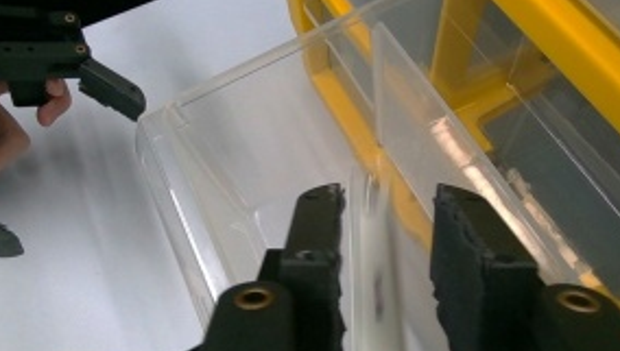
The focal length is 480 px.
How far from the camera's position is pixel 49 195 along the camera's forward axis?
36.1 centimetres

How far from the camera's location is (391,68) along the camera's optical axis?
148mm

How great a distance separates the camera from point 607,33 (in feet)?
0.345

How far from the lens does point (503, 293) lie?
0.222 feet

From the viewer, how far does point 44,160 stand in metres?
0.375

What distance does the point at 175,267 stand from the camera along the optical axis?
32.3cm

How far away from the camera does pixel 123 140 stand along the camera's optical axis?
14.78 inches

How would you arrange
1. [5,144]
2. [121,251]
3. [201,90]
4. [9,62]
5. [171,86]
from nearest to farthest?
[201,90]
[9,62]
[5,144]
[121,251]
[171,86]

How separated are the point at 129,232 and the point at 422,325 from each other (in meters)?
0.209

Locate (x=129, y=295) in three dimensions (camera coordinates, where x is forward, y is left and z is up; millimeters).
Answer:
(319, 118, -79)

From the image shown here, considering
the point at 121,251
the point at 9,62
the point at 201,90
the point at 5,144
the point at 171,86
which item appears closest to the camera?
the point at 201,90

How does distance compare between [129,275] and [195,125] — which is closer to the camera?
[195,125]

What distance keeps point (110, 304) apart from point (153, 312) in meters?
0.031

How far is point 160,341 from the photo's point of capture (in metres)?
0.302

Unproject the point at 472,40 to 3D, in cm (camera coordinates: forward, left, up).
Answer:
(18.2, -6.3, 5.3)

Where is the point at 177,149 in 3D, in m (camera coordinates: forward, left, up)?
(0.134, 0.036, 0.007)

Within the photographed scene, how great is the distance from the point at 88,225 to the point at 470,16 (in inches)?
11.55

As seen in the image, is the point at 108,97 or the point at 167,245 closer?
the point at 108,97

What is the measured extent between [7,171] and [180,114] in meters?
0.304

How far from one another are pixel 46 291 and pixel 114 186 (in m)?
0.083

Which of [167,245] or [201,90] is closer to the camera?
[201,90]

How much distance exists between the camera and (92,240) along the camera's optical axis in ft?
1.115

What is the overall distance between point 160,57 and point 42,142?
114 millimetres
